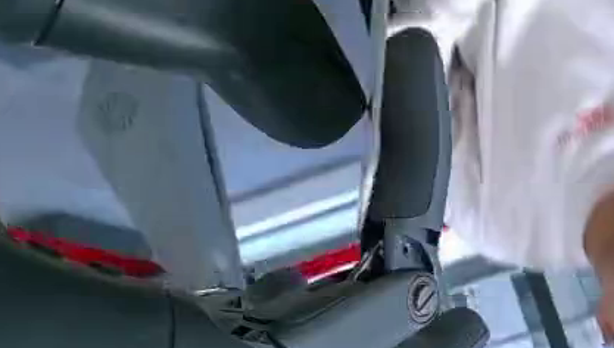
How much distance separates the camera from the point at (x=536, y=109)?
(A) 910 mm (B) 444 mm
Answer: (A)
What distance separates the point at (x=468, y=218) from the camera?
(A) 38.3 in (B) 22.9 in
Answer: (A)
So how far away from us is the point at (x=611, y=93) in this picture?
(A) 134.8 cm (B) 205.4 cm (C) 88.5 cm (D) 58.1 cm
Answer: (C)
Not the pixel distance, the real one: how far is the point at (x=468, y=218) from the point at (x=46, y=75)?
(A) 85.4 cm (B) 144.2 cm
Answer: (B)
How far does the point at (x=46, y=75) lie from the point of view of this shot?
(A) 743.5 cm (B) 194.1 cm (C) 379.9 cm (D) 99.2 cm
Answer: (B)
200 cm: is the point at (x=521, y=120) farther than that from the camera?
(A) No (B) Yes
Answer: (A)
